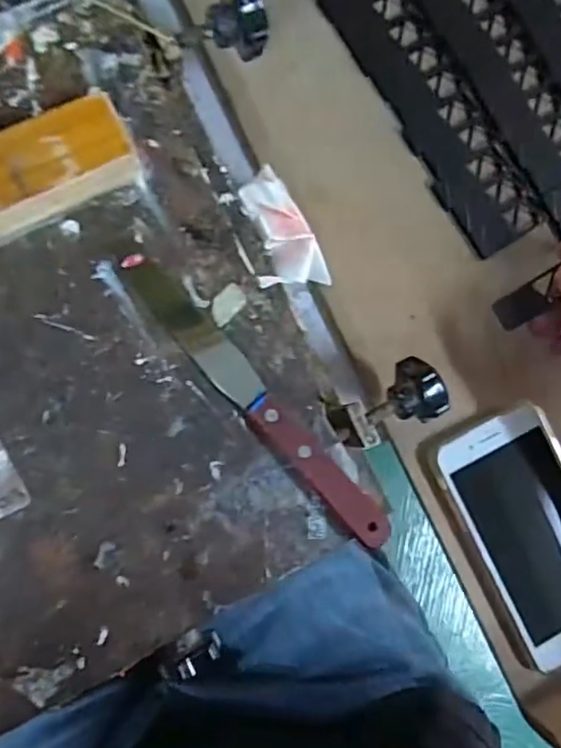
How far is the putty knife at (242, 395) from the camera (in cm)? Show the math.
Opposite edges: (128, 258), (384, 544)
Physical span across the line of sight ≈ 18.7 cm
Span in the image = √((384 − 128)² + (544 − 258)²) = 384 px
Focal length ≈ 610 px
Distance = focal length × physical span / span in the image = 610 × 18.7 / 384 = 29.7 cm
